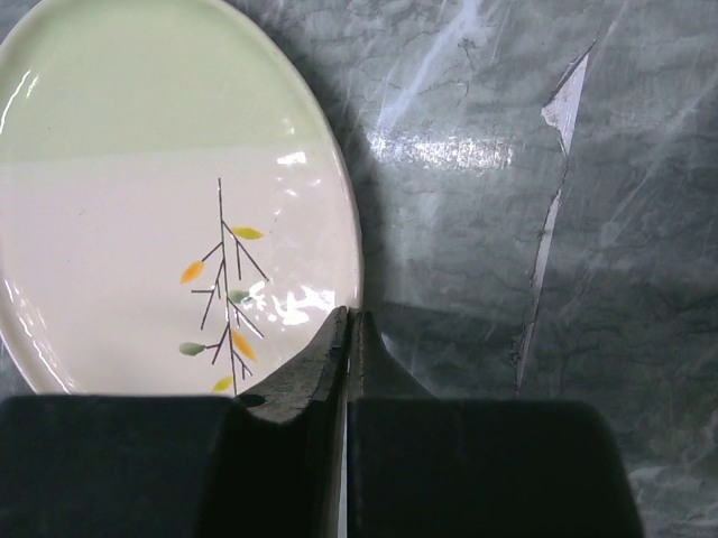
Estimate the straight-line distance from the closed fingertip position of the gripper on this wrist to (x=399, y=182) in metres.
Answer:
0.049

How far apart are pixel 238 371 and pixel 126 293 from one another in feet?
0.198

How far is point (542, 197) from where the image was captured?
0.132 m

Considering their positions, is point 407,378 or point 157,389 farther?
point 157,389

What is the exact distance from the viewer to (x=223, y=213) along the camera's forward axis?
0.161 metres

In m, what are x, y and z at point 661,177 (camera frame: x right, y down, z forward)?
(0.080, -0.024, 0.119)

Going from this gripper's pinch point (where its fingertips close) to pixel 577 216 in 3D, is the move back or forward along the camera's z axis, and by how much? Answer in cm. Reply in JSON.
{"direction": "back", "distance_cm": 2.0}

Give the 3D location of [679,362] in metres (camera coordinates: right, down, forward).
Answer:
(0.090, 0.028, 0.126)

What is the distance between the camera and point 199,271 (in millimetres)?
171

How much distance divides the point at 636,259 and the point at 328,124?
103 mm

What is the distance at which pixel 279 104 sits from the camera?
0.144m

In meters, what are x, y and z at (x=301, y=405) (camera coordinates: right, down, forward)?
(-0.011, 0.023, 0.072)

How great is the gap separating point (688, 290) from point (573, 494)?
4.71 inches

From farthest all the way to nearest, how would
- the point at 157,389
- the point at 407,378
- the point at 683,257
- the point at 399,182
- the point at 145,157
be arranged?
the point at 157,389, the point at 145,157, the point at 399,182, the point at 683,257, the point at 407,378

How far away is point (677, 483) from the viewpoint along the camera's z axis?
13.2 centimetres

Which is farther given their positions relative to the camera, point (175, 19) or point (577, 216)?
point (175, 19)

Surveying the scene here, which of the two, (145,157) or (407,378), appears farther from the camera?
(145,157)

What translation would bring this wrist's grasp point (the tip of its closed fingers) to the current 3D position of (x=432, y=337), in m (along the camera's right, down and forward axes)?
(0.028, 0.006, 0.004)

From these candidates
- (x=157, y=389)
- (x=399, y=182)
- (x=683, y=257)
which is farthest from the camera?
(x=157, y=389)

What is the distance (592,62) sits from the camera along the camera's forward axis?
0.120 meters

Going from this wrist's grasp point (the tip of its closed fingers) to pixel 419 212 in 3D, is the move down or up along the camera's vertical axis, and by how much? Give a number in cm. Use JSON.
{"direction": "up", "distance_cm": 3.6}

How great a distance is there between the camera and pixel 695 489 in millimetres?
131

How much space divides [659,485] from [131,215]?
209 mm

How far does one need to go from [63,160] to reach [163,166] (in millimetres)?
56

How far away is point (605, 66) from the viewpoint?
0.119 m

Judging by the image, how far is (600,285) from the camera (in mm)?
130

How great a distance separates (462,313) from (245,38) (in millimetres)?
117
